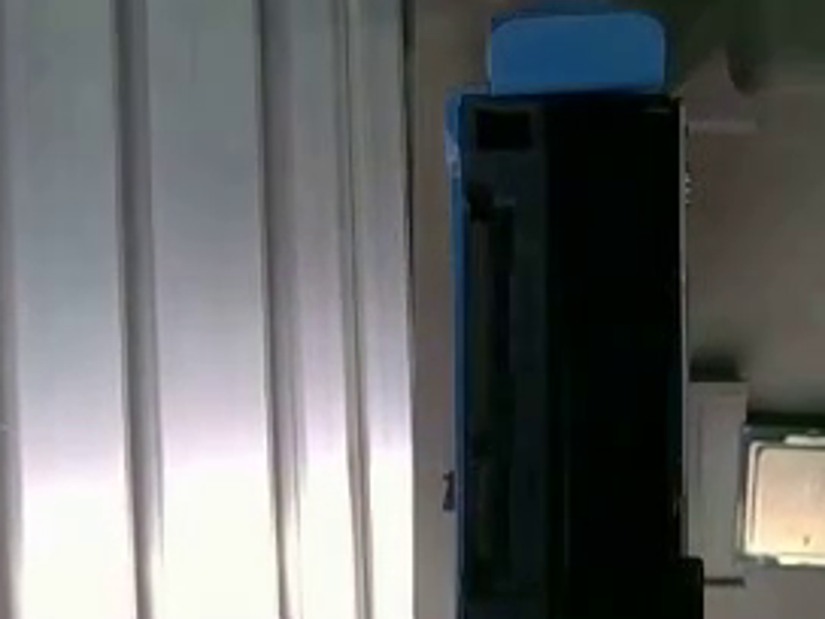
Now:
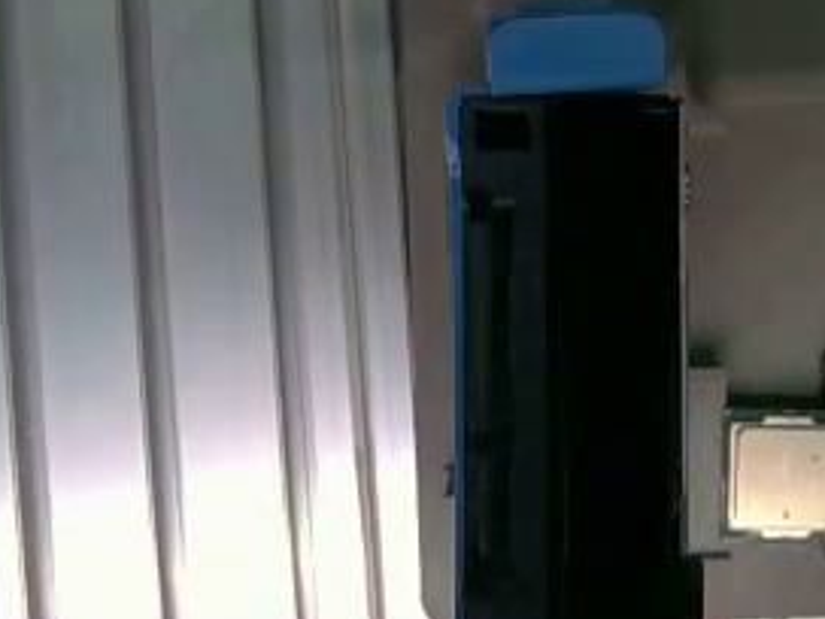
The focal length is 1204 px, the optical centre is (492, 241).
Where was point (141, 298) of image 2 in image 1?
[126, 286]
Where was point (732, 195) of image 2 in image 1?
[759, 198]
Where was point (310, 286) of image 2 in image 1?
[307, 276]
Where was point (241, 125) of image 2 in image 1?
[239, 106]
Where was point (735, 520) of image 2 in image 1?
[751, 544]
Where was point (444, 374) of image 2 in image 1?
[446, 378]
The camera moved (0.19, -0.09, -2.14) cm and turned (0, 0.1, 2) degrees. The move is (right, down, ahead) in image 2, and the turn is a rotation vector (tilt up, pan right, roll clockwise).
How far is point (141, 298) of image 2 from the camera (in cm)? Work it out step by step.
Same point in image 1: (126, 286)
Lens distortion: small
Corrected for the turn = (126, 286) rotated by (0, -0.1, -2) degrees = (125, 299)
Shift in x = 125 − 141 = -16 px
Pixels from centre = 125 − 492 = -367 px
Depth = (focal length × move right − pixels from centre × move ahead) / shift = (1204 × 0.19 − (-367) × (-2.14)) / (-16) = (228.76 − 785.38) / (-16) = -556.62 / (-16) = 34.8 cm
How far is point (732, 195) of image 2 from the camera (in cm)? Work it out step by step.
Same point in image 1: (759, 198)
Lens distortion: small
Corrected for the turn = (759, 198) rotated by (0, -0.1, -2) degrees = (755, 189)
Shift in x = 755 − 732 = 23 px
Pixels from centre = 755 − 492 = 263 px
Depth = (focal length × move right − pixels from centre × move ahead) / shift = (1204 × 0.19 − 263 × (-2.14)) / 23 = (228.76 − (-562.82)) / 23 = 791.58 / 23 = 34.4 cm
